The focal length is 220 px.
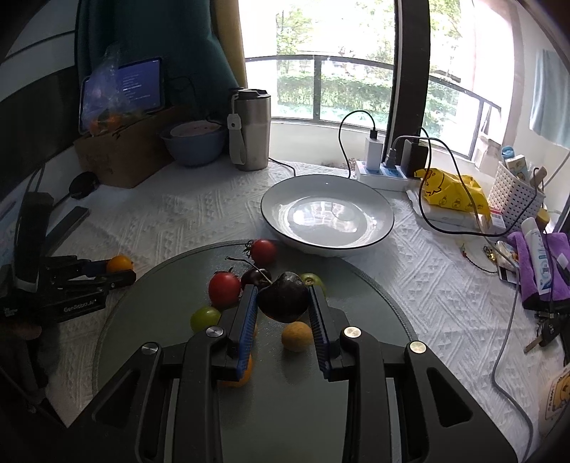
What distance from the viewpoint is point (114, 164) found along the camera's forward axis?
0.352m

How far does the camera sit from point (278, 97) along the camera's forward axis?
1.701 meters

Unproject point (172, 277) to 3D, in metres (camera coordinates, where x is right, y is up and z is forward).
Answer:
(-0.124, -0.050, 0.224)

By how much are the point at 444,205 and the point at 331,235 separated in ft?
0.663

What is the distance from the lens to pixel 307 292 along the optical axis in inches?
4.50

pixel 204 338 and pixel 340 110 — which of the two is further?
pixel 340 110

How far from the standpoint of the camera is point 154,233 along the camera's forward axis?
283 mm

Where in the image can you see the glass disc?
[356, 285]

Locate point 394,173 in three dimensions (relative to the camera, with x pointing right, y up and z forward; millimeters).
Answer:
(216, 114, 371)

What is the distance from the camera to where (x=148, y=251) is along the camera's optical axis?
256mm

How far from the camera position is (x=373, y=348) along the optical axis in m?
0.063

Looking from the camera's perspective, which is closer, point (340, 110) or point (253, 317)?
point (253, 317)

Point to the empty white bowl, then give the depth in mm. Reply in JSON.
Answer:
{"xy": [385, 228], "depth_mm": 252}

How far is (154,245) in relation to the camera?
10.41 inches

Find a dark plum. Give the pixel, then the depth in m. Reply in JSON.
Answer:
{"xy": [283, 301], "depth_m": 0.109}

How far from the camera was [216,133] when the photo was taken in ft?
1.312

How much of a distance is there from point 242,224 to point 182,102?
0.455 meters

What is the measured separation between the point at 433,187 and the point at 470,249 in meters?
0.116

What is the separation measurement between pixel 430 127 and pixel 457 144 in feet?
1.052

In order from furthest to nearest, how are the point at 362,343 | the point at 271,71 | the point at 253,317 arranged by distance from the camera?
the point at 271,71
the point at 253,317
the point at 362,343
